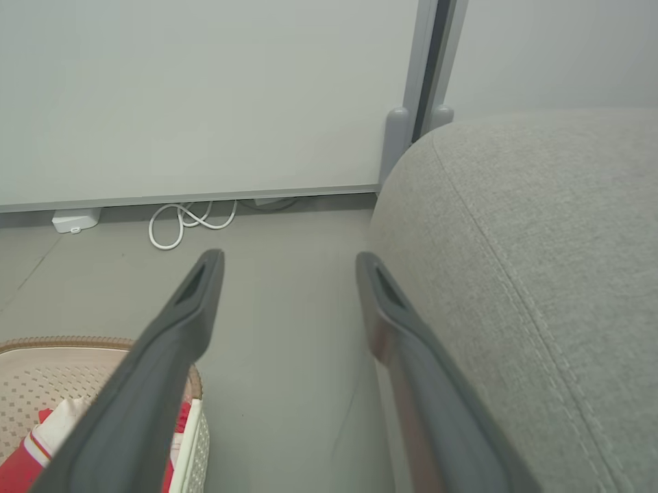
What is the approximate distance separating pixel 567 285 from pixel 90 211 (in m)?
0.871

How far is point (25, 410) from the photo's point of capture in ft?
1.253

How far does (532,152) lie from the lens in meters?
0.265

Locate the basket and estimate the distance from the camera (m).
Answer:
(28, 383), 0.373 m

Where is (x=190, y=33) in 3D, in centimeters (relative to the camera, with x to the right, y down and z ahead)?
(-21.6, -33.3, 49.2)

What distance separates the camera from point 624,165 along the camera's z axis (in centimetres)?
23.6

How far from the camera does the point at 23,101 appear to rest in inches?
20.56

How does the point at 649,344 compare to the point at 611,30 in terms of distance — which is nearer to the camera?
the point at 649,344

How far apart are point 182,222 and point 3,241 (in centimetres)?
42.3

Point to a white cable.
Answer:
(186, 222)

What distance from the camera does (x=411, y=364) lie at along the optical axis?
2.75 inches

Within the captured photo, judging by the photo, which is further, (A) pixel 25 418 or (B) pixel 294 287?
(B) pixel 294 287

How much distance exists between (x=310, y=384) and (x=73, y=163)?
2.036 feet

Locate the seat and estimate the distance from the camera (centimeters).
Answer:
(576, 239), 19.5 centimeters

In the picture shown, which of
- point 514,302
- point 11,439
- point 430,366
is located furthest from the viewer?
point 11,439

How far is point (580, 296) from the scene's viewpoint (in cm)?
17.3

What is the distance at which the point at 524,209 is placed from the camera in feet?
0.732

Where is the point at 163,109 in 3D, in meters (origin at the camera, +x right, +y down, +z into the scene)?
(-0.296, -0.245, 0.565)

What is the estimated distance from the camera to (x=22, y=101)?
1.712 ft

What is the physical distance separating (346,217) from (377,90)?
0.906 ft
